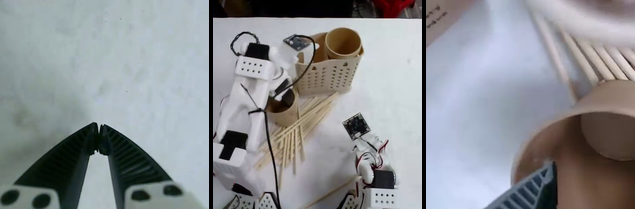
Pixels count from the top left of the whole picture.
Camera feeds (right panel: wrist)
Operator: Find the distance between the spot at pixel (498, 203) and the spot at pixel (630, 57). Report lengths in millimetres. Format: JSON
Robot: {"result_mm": 134}
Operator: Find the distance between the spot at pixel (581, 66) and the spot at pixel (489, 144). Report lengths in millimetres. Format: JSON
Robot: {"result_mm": 89}
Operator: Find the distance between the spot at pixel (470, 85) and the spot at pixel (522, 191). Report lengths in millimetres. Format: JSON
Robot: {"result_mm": 124}
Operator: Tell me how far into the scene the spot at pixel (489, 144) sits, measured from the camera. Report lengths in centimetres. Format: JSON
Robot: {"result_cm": 23.1}
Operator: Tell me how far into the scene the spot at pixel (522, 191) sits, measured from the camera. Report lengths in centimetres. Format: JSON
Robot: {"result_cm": 11.1}
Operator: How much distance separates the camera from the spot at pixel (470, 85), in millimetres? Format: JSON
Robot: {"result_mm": 220}
